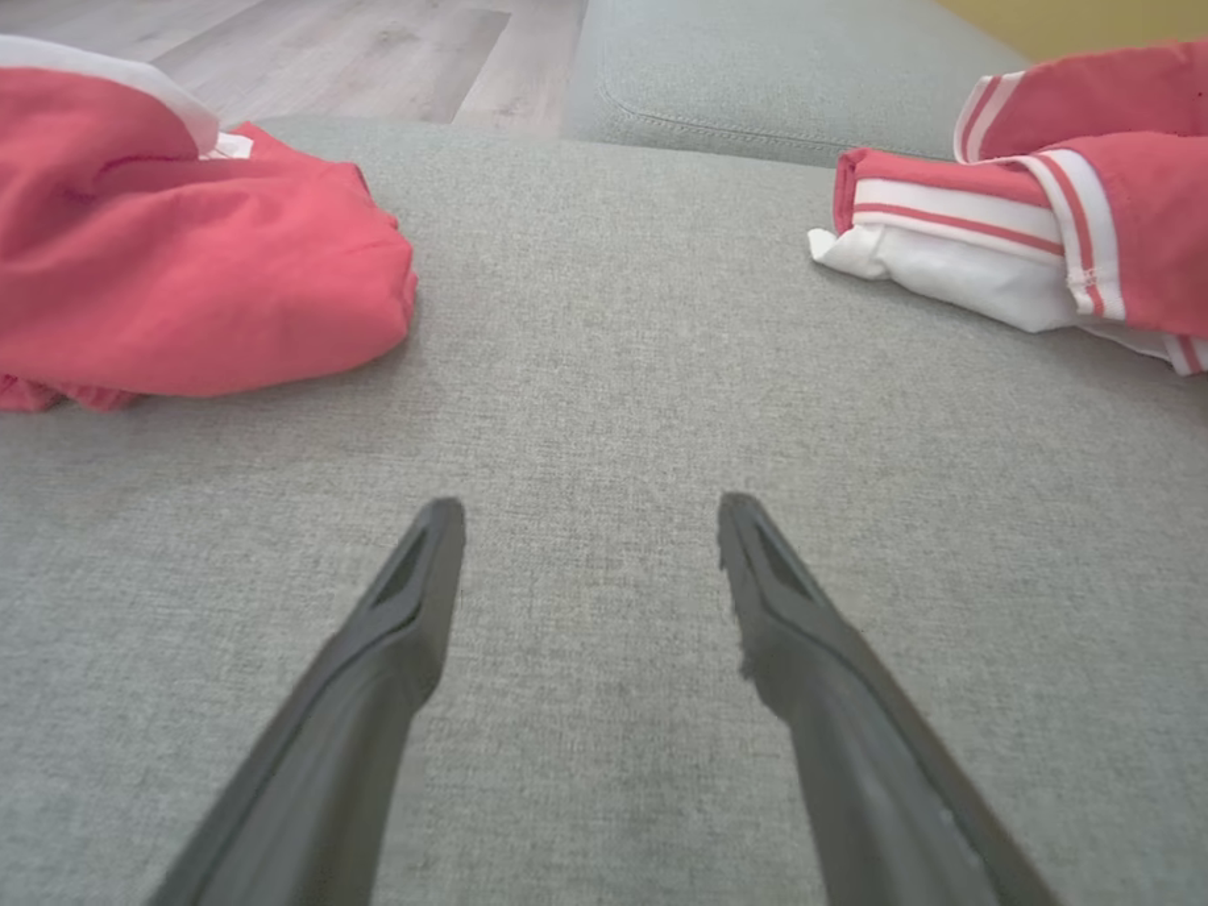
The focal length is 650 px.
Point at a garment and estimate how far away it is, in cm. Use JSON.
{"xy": [98, 252], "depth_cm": 15.3}
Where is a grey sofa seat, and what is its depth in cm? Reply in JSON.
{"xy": [766, 58], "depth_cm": 56.8}
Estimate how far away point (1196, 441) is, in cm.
20.7
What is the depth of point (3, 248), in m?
0.14
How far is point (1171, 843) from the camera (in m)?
0.13
